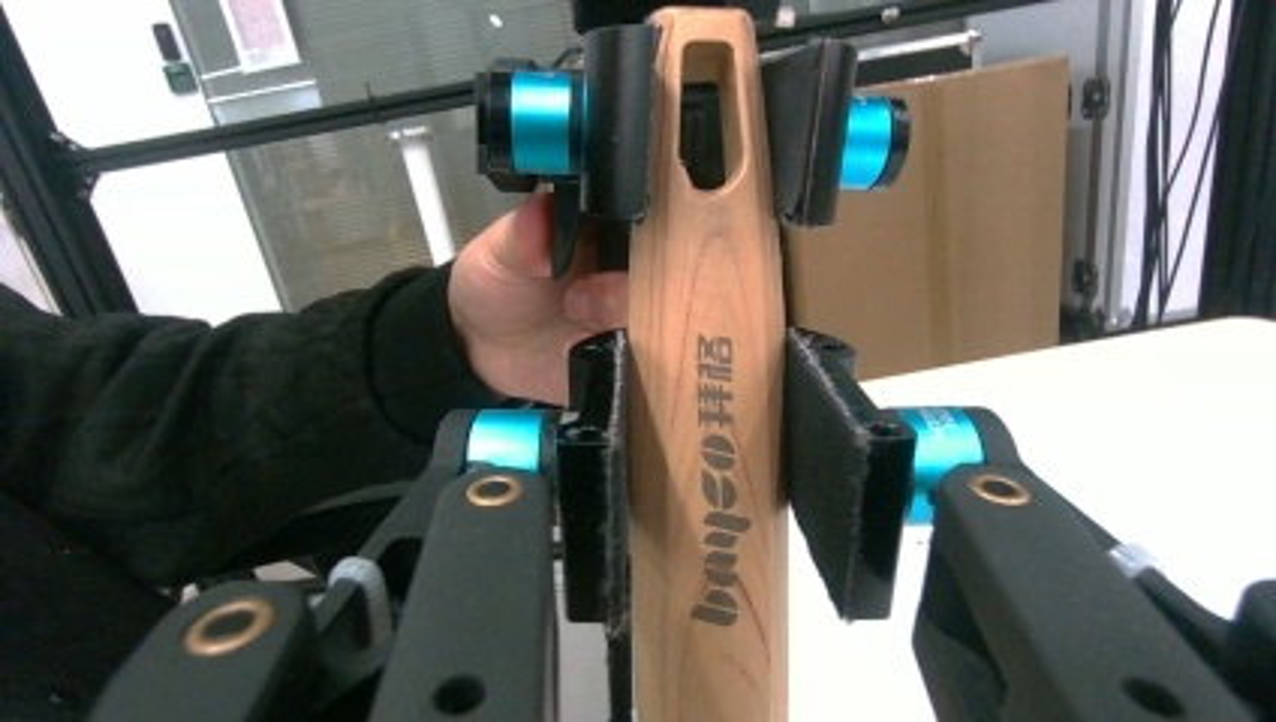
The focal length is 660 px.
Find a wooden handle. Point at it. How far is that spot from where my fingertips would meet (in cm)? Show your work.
Where the fingertips would meet: pixel (689, 398), depth ≈ 11.2 cm
Wooden handle: pixel (705, 293), depth ≈ 8.8 cm
Ahead = object depth − fingertip depth = 8.8 − 11.2 = -2.4 cm
Right of the fingertips ≈ 0.0 cm
Down from the fingertips ≈ -1.5 cm
Distance = √(ahead² + right² + down²) = √((-2.4)² + 0.0² + (-1.5)²) = 2.8 cm
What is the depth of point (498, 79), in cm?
11.6
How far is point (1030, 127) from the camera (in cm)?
175.1
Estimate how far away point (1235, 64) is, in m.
1.10
